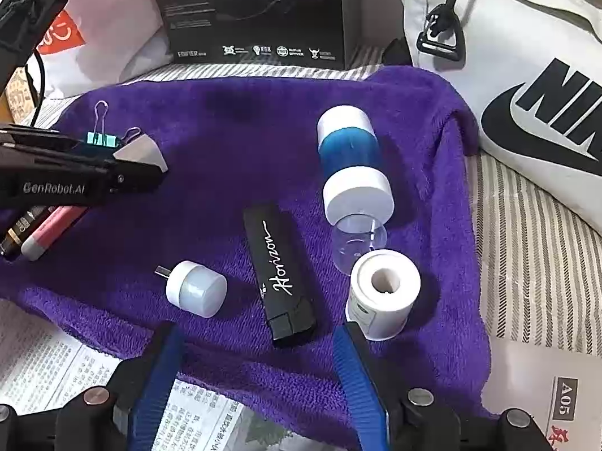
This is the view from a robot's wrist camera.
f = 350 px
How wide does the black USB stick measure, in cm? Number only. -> 2
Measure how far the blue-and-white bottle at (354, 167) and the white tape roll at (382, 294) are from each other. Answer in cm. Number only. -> 7
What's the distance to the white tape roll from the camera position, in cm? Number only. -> 13
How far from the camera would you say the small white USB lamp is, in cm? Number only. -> 15
